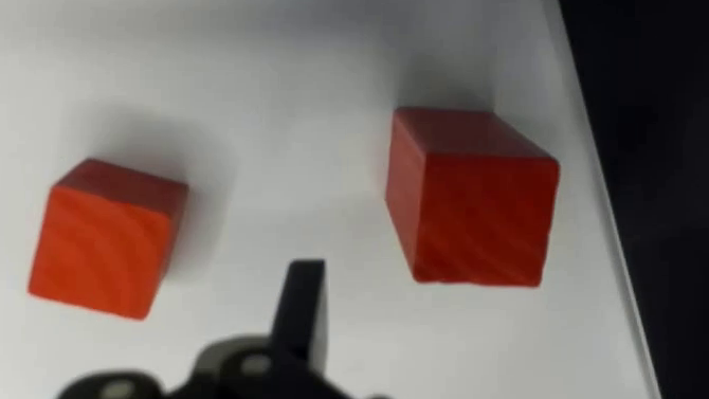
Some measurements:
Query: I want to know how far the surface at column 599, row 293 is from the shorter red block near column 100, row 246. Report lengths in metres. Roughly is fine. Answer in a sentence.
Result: The real-world distance between the surface at column 599, row 293 and the shorter red block near column 100, row 246 is approximately 0.14 m.
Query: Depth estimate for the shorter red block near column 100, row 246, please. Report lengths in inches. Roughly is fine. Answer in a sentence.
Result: Seen from the camera, the shorter red block near column 100, row 246 lies at a depth of 7 in.
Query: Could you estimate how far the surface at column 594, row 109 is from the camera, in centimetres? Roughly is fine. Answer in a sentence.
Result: The distance between the lens and the surface at column 594, row 109 is 21 cm.
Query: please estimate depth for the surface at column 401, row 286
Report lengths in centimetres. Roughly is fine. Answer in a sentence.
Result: The depth of the surface at column 401, row 286 is 23 cm.
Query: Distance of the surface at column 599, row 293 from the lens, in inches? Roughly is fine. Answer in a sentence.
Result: In this image, the depth of the surface at column 599, row 293 is roughly 9 in.
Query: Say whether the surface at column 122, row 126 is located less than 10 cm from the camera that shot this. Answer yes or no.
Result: no
